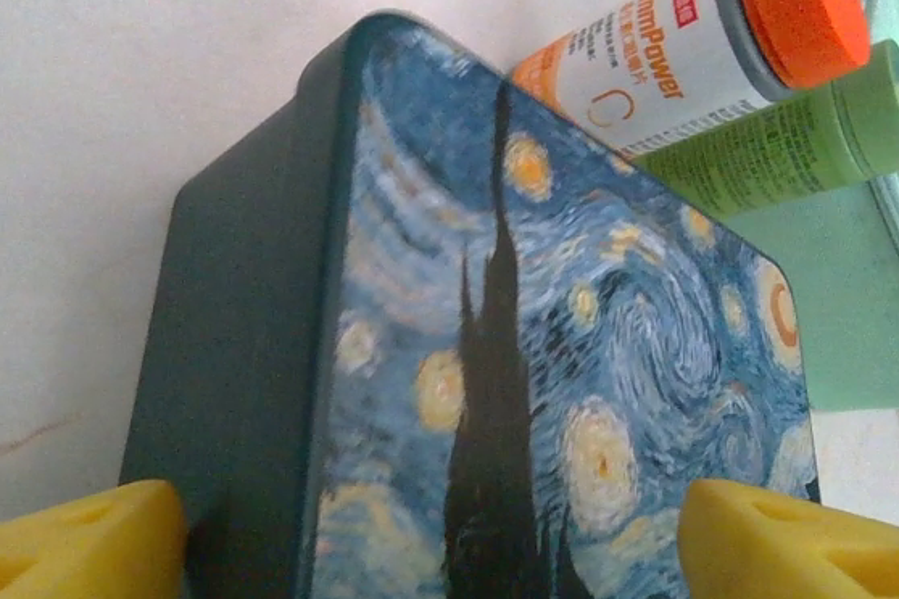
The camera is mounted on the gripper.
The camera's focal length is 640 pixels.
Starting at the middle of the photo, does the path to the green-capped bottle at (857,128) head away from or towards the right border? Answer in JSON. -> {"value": "towards"}
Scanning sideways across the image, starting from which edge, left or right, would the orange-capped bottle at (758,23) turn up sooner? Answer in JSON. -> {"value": "right"}
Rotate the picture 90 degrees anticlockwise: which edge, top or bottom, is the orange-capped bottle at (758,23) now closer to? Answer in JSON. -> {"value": "top"}
